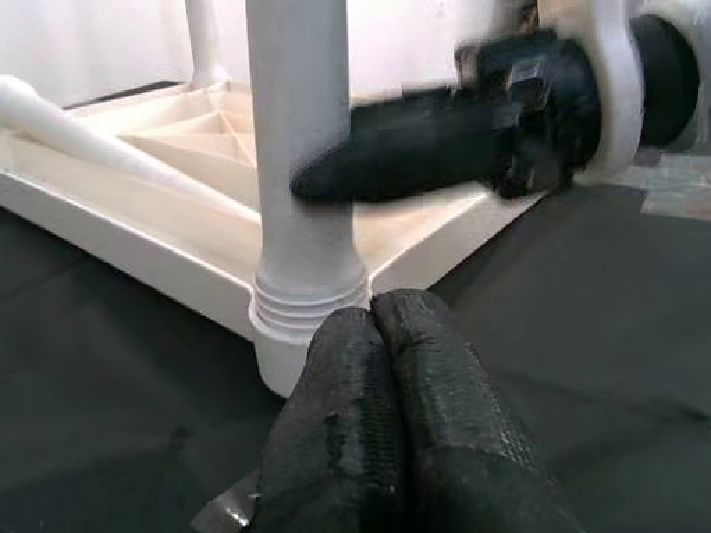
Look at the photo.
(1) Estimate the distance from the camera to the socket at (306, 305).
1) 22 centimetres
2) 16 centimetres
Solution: 1
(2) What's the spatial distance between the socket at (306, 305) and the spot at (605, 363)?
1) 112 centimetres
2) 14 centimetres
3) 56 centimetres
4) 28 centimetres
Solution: 2
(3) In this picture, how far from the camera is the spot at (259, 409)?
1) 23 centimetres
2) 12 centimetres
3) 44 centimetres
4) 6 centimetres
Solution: 1
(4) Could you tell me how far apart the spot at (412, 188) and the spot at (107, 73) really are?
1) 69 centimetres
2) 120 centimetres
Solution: 1
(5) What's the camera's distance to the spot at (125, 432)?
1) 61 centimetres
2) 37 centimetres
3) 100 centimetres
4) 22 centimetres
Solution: 4
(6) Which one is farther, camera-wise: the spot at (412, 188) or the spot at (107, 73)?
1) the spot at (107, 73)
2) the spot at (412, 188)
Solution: 1
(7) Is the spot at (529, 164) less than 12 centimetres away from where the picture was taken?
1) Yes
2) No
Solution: 2
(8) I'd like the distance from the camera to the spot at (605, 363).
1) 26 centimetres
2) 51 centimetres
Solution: 1
